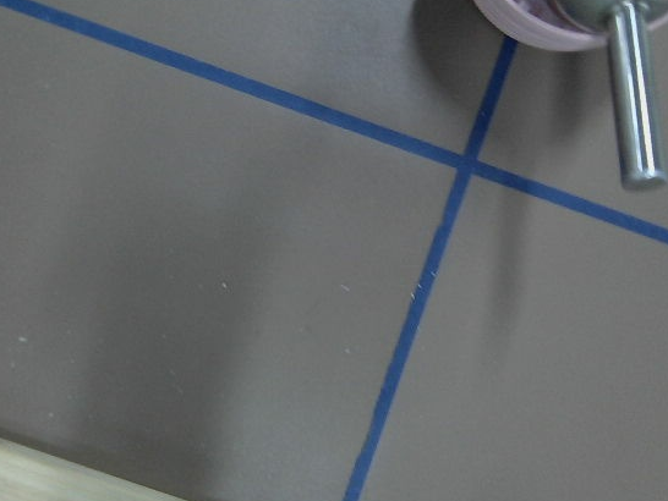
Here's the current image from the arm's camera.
What distance separates point <461, 397> from the camera (inches)? Number only. Answer: 14.7
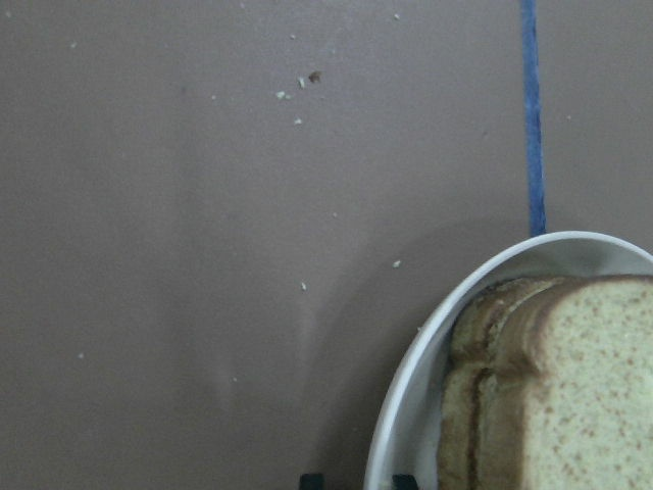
What distance separates point <499, 93> from the camera (inches)? Number only. Answer: 8.6
